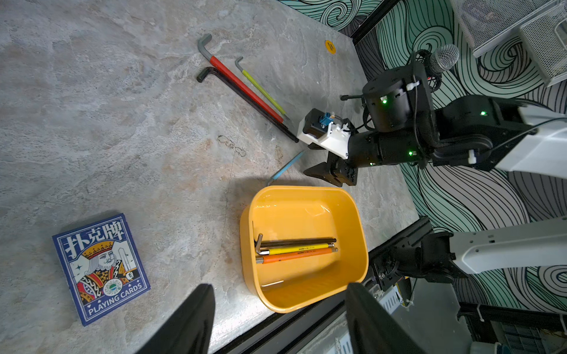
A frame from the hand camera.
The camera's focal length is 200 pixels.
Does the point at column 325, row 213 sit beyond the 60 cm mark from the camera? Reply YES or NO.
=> NO
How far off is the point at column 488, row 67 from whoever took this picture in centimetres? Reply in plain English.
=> Estimated at 56.0 cm.
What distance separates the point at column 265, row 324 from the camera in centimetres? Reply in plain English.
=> I'd say 30.9 cm.
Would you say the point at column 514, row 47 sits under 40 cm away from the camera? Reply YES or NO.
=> NO
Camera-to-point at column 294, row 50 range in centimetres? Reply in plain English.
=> 55.6 cm or so.
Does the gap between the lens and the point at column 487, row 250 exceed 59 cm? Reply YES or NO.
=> NO
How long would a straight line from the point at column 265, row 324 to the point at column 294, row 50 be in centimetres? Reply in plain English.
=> Around 60.8 cm.
